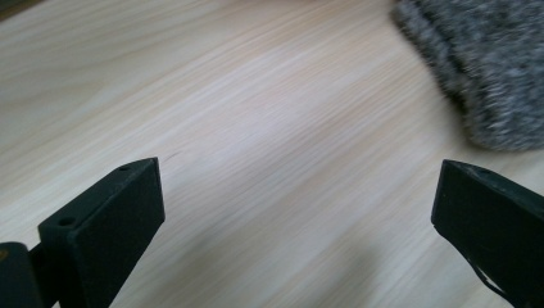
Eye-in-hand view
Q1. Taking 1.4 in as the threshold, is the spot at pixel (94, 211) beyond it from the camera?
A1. Yes.

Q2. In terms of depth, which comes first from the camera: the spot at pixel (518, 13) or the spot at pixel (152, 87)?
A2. The spot at pixel (152, 87).

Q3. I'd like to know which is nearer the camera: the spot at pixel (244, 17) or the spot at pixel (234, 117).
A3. The spot at pixel (234, 117).

